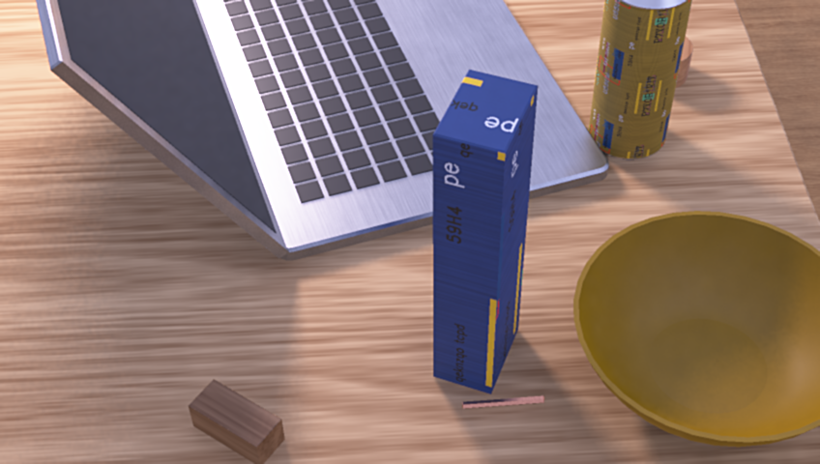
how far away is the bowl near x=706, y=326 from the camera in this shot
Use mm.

725 millimetres

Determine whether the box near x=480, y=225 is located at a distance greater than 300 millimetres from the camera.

yes

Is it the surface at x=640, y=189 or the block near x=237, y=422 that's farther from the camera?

the surface at x=640, y=189

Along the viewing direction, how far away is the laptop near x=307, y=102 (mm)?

855 millimetres

